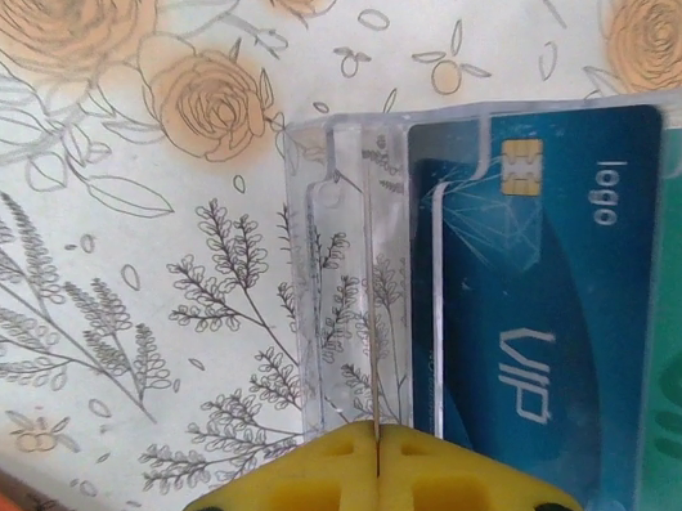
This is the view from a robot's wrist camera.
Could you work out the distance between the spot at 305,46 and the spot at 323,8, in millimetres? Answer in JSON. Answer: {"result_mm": 11}
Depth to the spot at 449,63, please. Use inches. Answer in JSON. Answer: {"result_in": 5.6}
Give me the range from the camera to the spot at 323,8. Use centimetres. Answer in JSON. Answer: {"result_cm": 13.1}
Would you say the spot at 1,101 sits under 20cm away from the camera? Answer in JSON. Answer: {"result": true}
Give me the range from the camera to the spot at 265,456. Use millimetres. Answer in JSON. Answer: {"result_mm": 151}
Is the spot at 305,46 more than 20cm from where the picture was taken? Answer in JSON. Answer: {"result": false}
